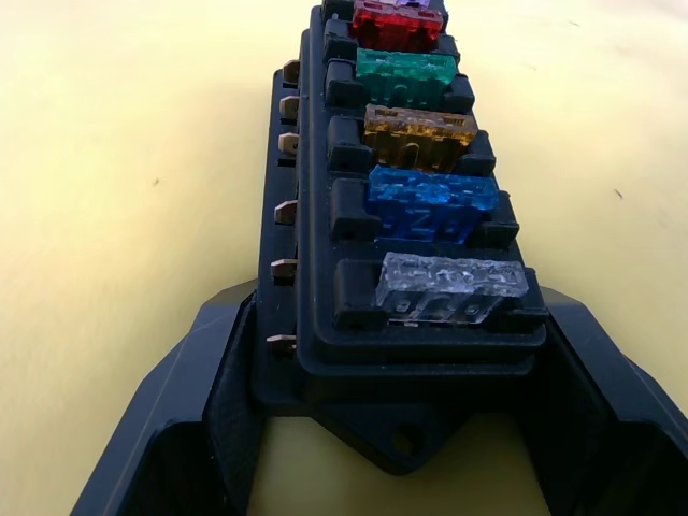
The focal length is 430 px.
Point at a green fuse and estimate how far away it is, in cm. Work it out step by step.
Position in the image: (398, 80)
Endpoints: (356, 75), (448, 83)
Size in pixels = √((448 - 356)² + (83 - 75)²) = 92 px
Actual size ≈ 2.1 cm
Distance = focal length · actual size / size in pixels = 430 · 2.1 / 92 = 9.8 cm
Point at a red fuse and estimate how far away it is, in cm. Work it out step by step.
Position in the image: (388, 27)
Endpoints: (353, 22), (438, 34)
Size in pixels = √((438 - 353)² + (34 - 22)²) = 86 px
Actual size ≈ 2.2 cm
Distance = focal length · actual size / size in pixels = 430 · 2.2 / 86 = 11.0 cm
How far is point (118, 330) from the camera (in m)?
0.086
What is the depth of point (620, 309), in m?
0.098
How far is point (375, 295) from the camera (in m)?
0.061
